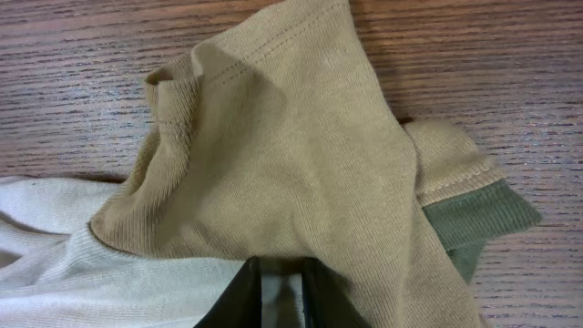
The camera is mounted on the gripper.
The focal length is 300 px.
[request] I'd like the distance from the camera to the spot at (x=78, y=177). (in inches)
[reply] 4.1 inches.
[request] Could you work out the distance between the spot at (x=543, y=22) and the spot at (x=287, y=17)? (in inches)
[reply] 3.0 inches.
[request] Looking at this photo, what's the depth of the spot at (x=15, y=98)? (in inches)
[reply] 4.1 inches.
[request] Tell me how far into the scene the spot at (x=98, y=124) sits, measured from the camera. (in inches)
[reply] 4.0 inches.
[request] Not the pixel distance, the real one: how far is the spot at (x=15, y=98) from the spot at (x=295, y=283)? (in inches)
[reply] 4.6 inches.
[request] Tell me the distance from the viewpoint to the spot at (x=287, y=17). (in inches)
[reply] 3.6 inches.
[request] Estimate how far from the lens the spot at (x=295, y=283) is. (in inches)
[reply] 3.9 inches.
